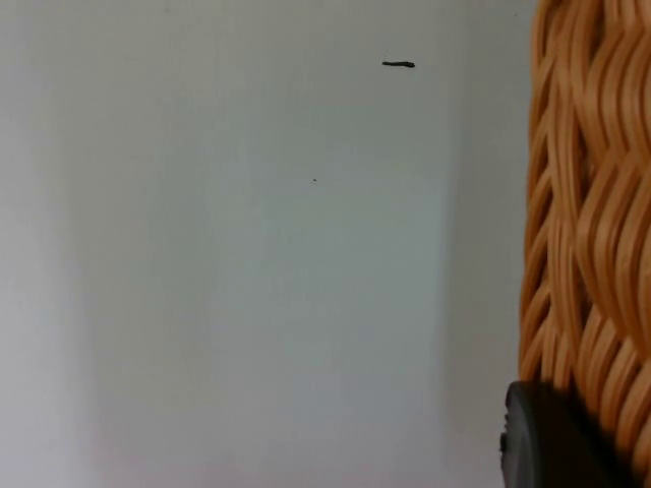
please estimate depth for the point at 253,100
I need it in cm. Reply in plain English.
The depth of the point at 253,100 is 23.2 cm.

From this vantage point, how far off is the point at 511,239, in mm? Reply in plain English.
The camera is separated from the point at 511,239 by 297 mm.

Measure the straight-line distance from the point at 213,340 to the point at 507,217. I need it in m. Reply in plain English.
The distance of the point at 213,340 from the point at 507,217 is about 0.145 m.

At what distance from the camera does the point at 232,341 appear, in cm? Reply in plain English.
From where the picture was taken, the point at 232,341 is about 25.8 cm away.

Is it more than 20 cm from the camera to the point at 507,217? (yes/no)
yes

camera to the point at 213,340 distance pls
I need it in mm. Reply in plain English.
The estimated depth of the point at 213,340 from the camera is 255 mm.

